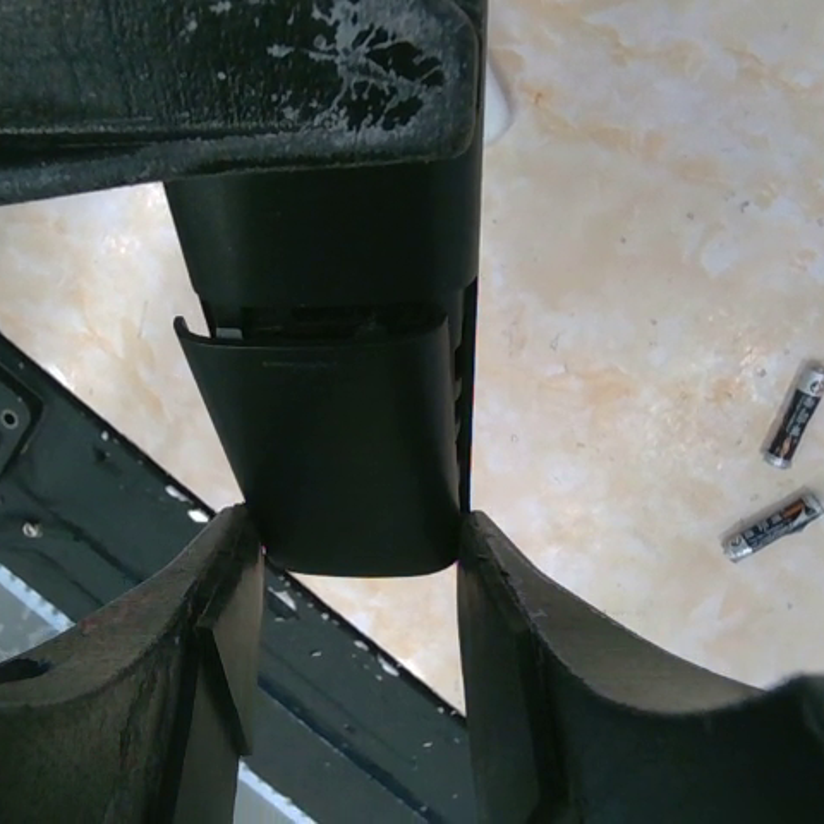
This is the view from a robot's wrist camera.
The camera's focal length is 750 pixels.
Lining my fingers up with the black remote at column 345, row 431 takes a sideways move of 0.1cm left.
